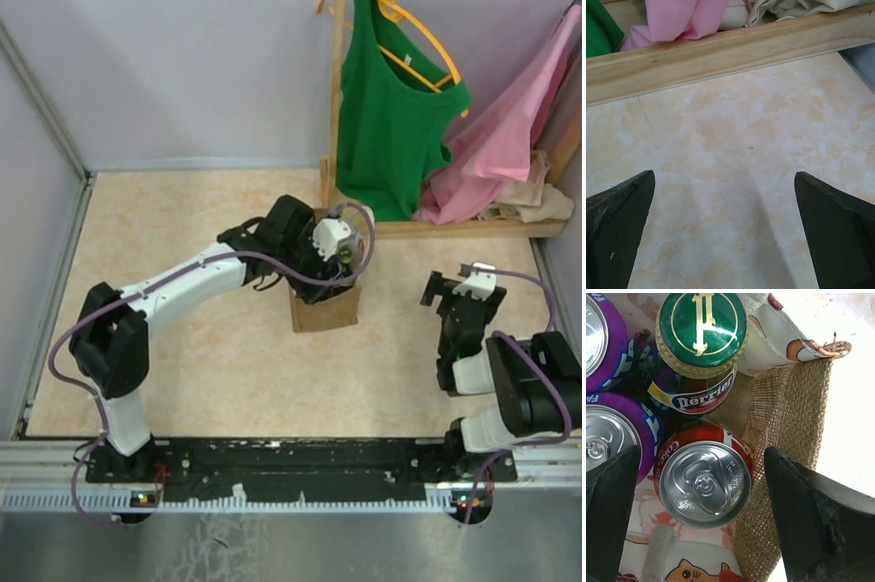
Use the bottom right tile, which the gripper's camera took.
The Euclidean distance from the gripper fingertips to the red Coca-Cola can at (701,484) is 0.7 in.
